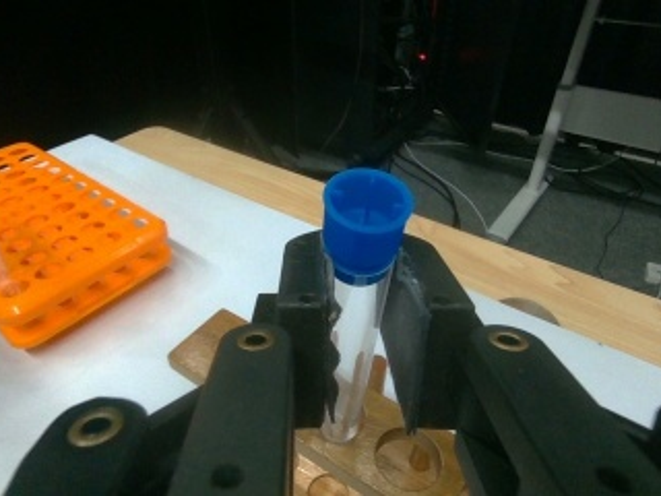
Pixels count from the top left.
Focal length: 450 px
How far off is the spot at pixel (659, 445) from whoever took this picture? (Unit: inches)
About 2.2 inches

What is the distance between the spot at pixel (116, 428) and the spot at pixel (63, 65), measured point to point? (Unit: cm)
About 136.3 centimeters

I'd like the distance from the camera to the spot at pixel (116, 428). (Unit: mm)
About 53 millimeters

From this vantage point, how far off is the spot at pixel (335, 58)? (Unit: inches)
About 57.1 inches

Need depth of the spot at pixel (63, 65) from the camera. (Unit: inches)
About 44.5 inches

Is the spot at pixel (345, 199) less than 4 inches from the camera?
Yep

